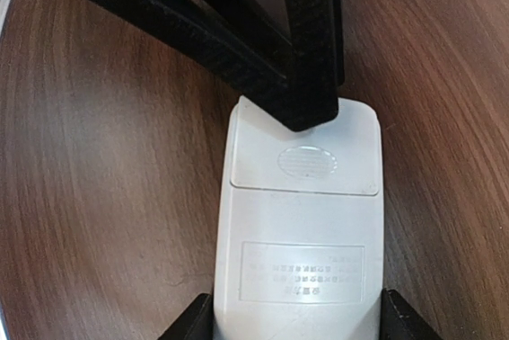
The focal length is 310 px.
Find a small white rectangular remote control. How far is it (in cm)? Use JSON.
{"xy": [300, 260], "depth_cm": 8.6}
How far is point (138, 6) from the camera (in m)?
0.063
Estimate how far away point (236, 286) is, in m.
0.082
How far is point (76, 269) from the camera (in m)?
0.092
